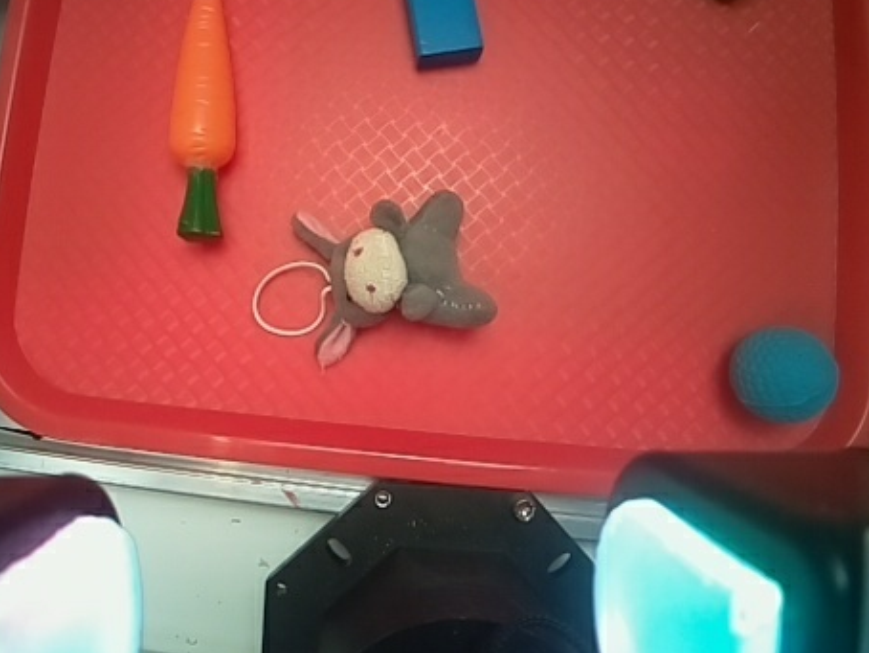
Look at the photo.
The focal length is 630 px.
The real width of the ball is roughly 4.1cm.
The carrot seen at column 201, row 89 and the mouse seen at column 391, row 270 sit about 11.7cm from each other.
